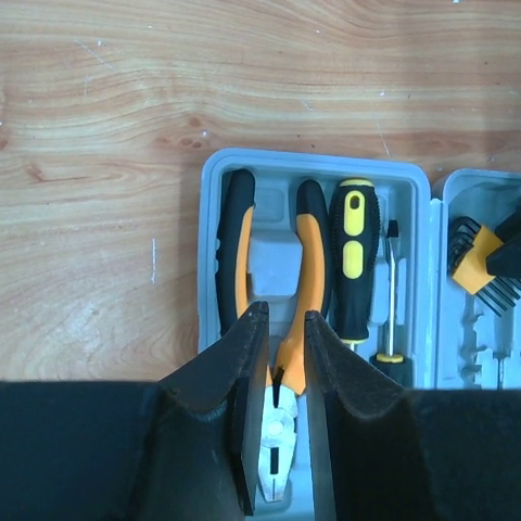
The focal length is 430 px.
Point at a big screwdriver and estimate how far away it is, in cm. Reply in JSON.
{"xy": [353, 203], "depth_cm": 21.1}
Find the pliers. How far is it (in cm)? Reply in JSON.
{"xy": [286, 382], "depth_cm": 20.7}
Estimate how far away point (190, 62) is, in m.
0.211
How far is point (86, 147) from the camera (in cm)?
20.0
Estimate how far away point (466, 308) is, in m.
0.256
